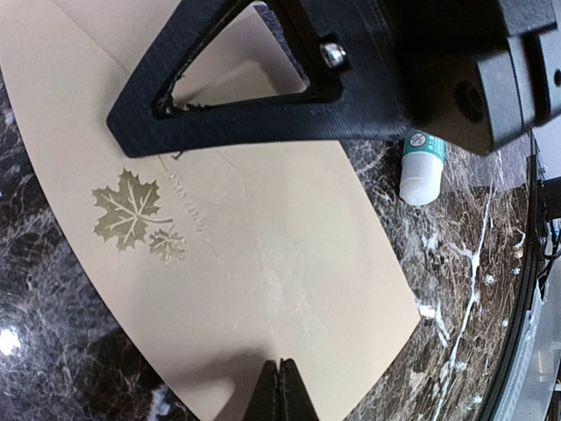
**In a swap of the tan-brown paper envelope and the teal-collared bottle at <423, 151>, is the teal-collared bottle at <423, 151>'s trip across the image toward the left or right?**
Left

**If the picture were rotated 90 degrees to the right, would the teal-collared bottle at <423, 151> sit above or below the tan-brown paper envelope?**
Below

